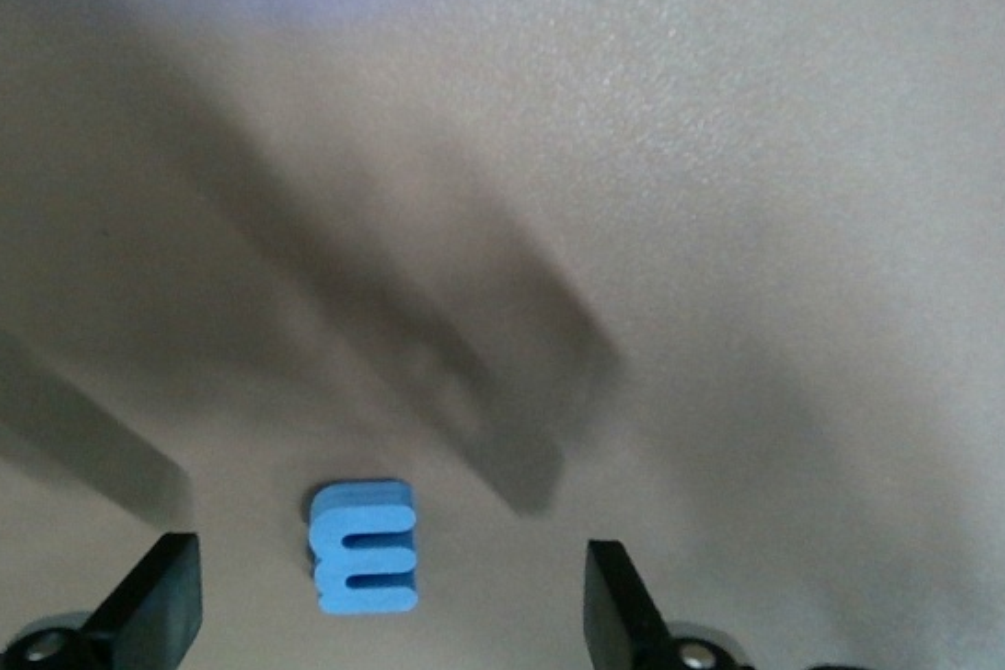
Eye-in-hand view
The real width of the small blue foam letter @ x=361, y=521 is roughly 2.3 centimeters.
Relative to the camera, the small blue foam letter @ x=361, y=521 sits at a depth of 15.9 centimeters.
